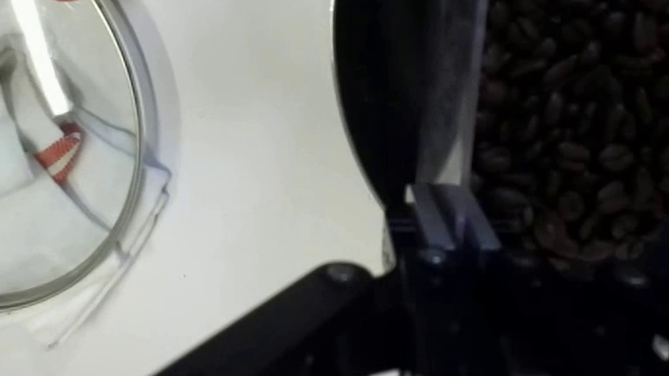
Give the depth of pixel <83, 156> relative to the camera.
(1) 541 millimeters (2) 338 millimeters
(2) 338 millimeters
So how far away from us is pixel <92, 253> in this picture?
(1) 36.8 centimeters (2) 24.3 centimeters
(1) 36.8 centimeters
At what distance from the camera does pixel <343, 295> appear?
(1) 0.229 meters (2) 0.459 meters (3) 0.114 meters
(3) 0.114 meters
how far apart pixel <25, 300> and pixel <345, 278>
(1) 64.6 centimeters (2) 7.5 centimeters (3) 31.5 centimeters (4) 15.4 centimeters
(3) 31.5 centimeters
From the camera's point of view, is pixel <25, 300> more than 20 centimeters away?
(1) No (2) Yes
(2) Yes
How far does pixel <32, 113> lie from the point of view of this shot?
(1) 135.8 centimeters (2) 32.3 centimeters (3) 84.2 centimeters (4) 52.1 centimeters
(2) 32.3 centimeters
